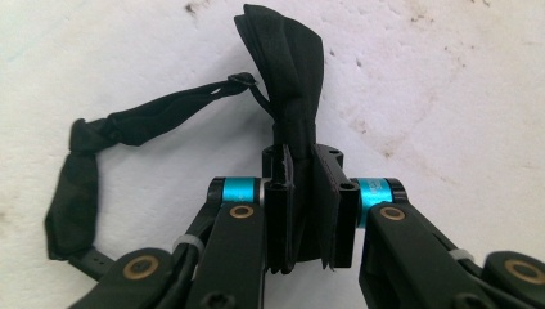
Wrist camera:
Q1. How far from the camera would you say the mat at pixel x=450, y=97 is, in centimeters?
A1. 13.7cm

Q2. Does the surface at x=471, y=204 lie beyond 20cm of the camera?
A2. no

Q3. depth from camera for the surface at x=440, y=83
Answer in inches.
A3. 5.4in

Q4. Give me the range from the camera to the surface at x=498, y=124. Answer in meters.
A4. 0.135m

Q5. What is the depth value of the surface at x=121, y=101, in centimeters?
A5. 13.1cm

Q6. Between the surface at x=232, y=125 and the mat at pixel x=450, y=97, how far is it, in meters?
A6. 0.108m

